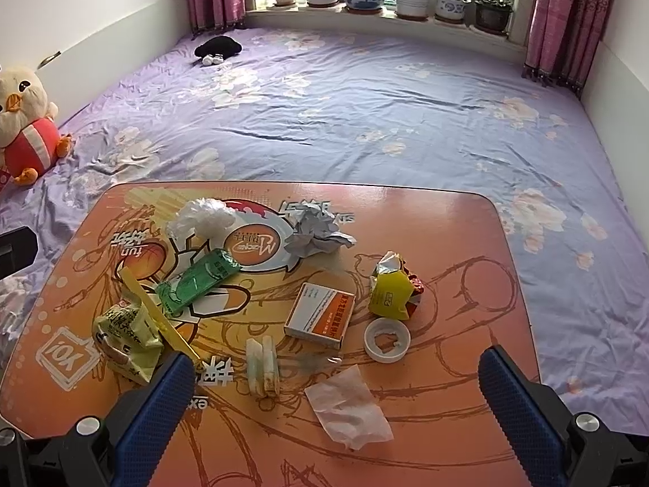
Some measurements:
Input: Can I get the width of the orange-white box? (Unit: cm) Digits only.
Output: 5.1
Input: Estimate depth: the tape roll seen at <379, 326>. (Unit: cm) Digits only.
Output: 29.9
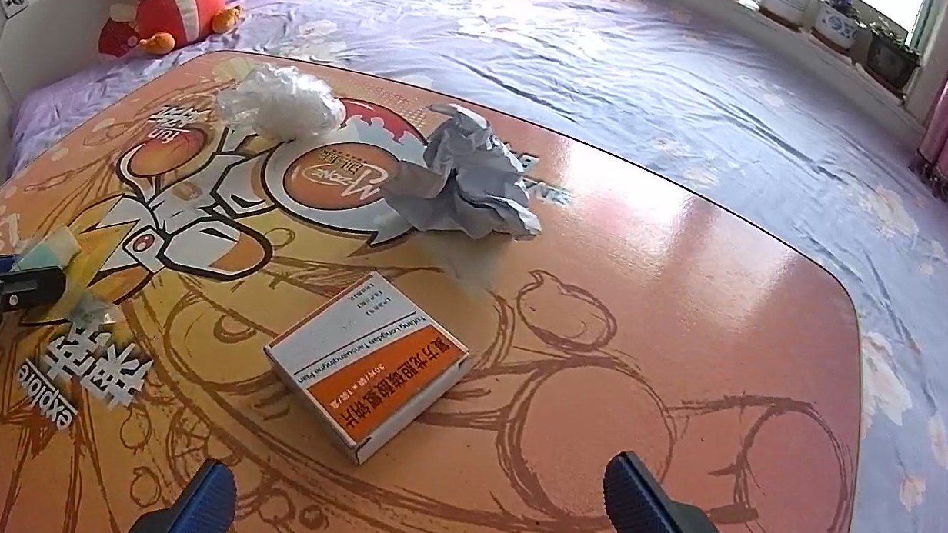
Input: Can I get the width of the orange-and-white box? (Unit: cm) Digits only.
Output: 5.0
Input: Estimate depth: the orange-and-white box. (Unit: cm) Digits only.
Output: 15.0
